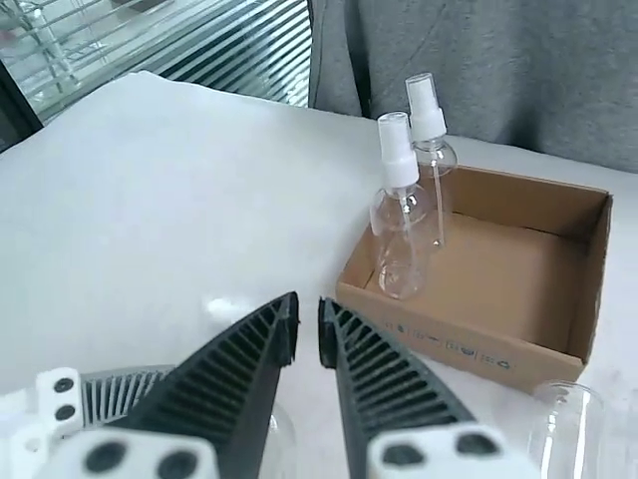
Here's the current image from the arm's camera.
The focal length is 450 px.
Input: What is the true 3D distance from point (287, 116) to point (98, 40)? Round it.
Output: ~35 centimetres
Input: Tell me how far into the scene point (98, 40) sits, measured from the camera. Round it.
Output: ~69 centimetres
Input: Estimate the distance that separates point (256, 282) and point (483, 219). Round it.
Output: ~21 centimetres
